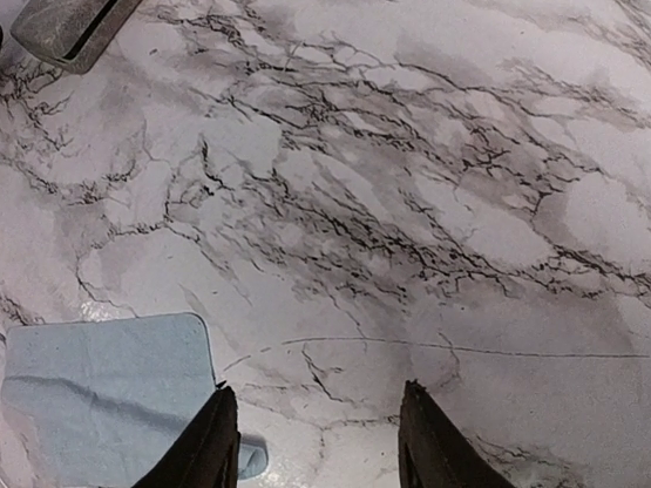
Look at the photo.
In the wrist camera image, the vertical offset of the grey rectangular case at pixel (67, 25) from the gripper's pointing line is 9.8 cm up.
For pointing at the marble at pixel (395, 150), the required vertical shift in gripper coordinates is up.
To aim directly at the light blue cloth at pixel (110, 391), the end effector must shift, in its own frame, down.
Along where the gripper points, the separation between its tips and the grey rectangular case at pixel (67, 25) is 15.3 cm.
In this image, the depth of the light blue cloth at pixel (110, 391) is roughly 16.9 cm.
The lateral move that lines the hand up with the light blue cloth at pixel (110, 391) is 10.2 cm left.
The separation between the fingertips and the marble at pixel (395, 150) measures 12.8 cm.
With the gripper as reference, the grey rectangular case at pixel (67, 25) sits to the left.
